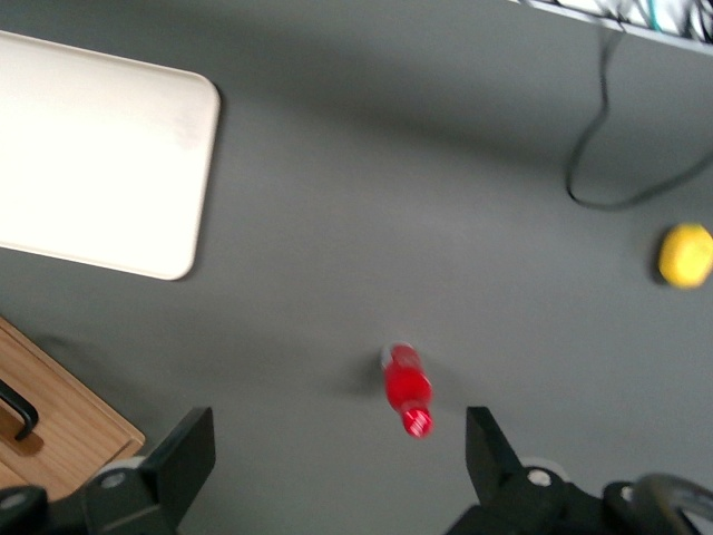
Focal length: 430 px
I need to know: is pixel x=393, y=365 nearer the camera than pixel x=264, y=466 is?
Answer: yes
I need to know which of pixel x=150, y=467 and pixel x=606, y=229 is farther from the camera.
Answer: pixel x=606, y=229
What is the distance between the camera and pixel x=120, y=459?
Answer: 542 millimeters
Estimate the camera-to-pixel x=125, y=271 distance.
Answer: 574 millimeters
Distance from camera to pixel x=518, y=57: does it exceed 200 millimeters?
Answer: yes
